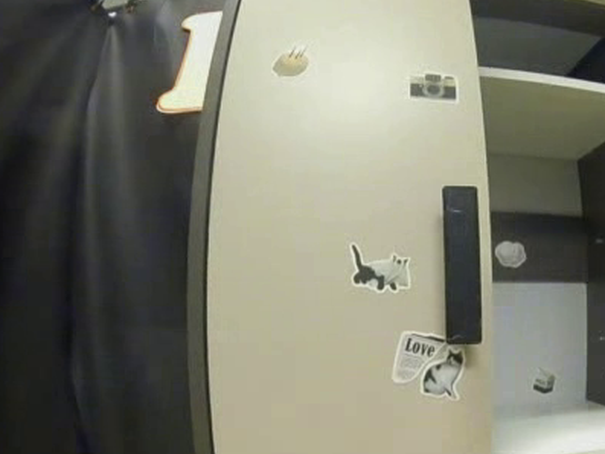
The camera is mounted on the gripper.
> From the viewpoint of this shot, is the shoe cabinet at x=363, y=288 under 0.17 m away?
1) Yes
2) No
2)
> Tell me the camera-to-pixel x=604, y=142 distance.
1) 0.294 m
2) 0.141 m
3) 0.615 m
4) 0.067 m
3)
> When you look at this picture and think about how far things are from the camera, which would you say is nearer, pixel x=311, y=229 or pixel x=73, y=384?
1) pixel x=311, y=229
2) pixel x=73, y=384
1)
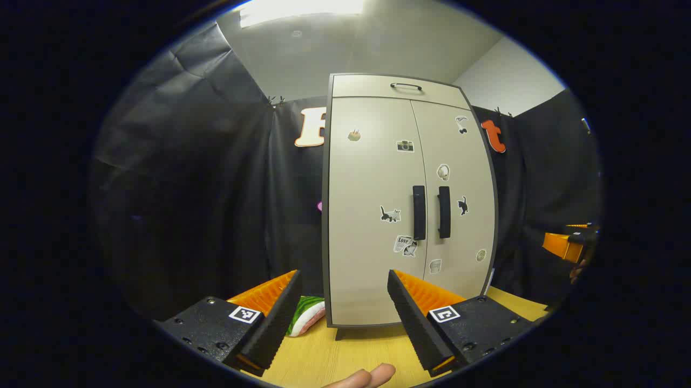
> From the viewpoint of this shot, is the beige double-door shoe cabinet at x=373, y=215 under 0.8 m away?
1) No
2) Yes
2)
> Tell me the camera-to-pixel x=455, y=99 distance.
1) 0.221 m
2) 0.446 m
2)
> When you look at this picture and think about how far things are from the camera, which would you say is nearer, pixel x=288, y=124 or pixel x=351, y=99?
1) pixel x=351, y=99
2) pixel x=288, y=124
1)
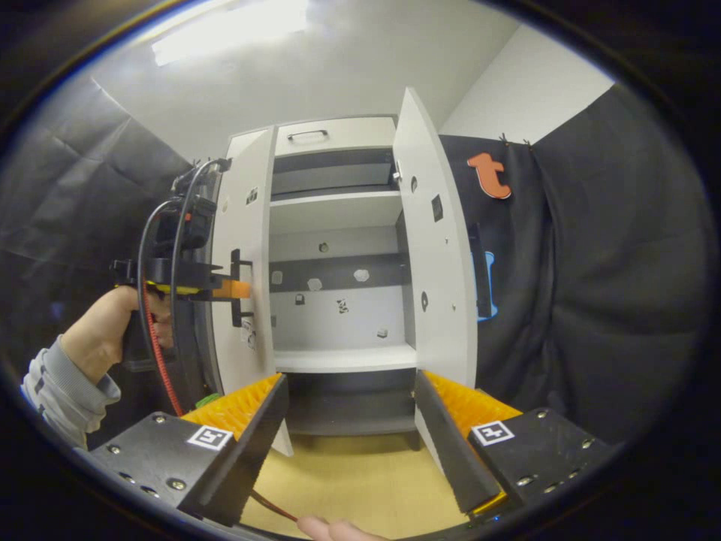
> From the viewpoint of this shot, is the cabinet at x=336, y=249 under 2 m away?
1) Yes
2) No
1)
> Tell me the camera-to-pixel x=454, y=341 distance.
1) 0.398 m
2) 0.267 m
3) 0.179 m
2)
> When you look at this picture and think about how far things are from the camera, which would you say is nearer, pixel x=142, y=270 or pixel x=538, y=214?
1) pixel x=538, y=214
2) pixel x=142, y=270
2)
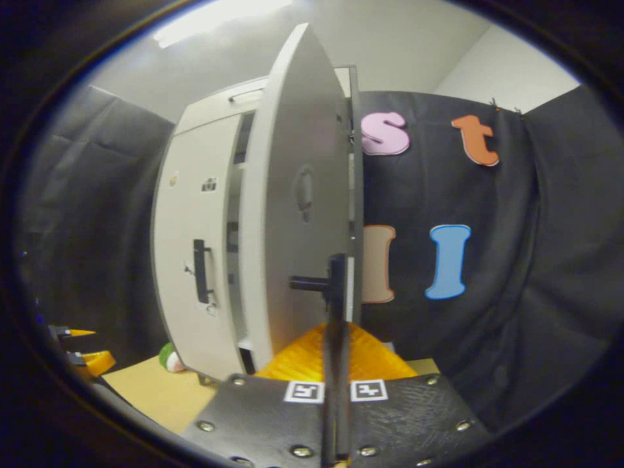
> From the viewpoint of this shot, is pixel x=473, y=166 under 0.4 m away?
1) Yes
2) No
2)
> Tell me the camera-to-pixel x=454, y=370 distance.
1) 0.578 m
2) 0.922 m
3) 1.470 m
1)
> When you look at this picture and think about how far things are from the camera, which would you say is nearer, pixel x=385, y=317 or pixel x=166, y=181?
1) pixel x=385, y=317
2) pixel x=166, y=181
2)
